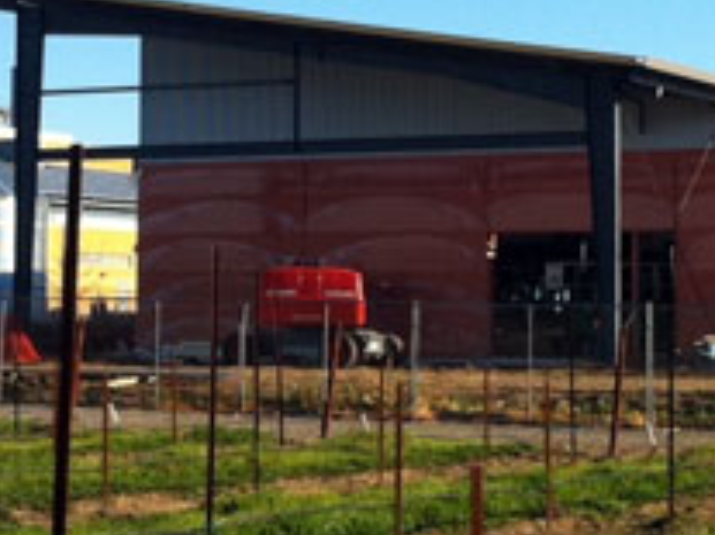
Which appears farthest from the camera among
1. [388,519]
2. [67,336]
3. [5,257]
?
[5,257]

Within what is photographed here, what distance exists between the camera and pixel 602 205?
49223mm

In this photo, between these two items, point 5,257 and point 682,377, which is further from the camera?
point 5,257

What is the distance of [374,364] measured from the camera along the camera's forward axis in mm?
49891

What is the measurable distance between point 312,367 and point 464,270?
7.41 meters

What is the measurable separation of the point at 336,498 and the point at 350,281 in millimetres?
31129

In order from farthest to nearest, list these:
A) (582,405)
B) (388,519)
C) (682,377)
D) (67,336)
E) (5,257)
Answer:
1. (5,257)
2. (682,377)
3. (582,405)
4. (388,519)
5. (67,336)

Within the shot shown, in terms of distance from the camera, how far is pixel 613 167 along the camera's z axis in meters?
49.1

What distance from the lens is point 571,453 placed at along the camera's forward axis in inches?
979

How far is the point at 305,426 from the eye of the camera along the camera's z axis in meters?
30.9

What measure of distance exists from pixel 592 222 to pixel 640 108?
3.97 m

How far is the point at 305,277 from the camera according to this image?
162ft

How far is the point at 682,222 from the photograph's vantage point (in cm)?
5112

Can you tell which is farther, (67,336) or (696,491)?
(696,491)

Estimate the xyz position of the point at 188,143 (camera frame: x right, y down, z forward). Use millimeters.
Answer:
(-5346, -3932, 57413)

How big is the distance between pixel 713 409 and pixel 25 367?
17.3m

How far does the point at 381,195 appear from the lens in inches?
2168

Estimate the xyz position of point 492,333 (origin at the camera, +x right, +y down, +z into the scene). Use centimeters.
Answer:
(376, 183, 5077)

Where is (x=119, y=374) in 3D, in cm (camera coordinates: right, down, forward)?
(-550, 247, 4202)

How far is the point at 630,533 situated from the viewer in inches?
674

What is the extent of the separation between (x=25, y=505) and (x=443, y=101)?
37975mm

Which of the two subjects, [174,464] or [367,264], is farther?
[367,264]

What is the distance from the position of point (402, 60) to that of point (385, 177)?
15.2 feet
